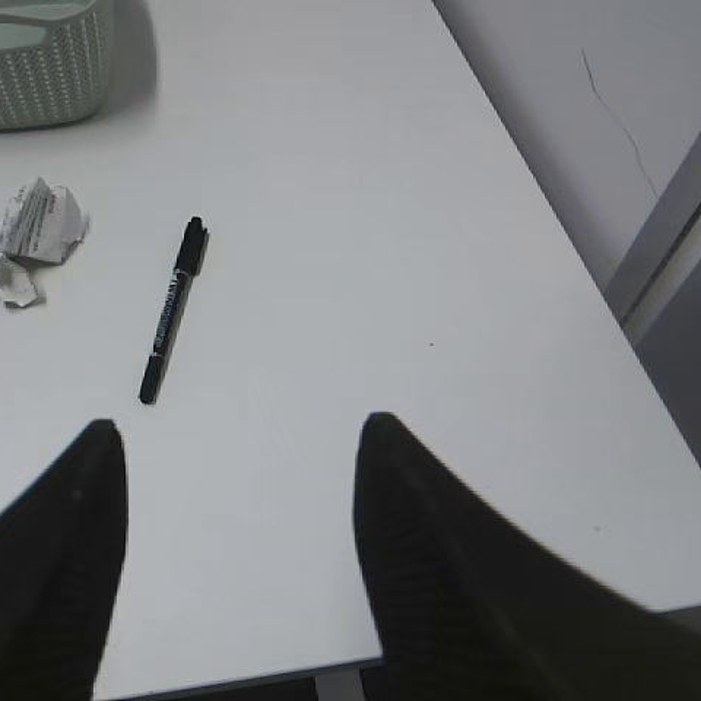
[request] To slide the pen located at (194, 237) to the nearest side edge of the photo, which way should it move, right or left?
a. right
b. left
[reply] b
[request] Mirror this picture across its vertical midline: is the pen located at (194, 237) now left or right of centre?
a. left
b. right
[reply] b
